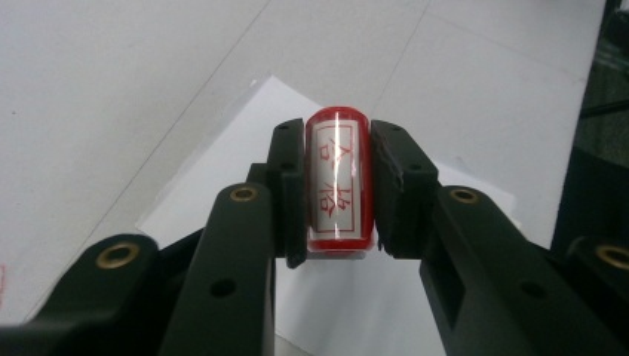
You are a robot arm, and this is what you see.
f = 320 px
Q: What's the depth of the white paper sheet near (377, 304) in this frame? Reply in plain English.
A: Estimated at 14.5 cm.
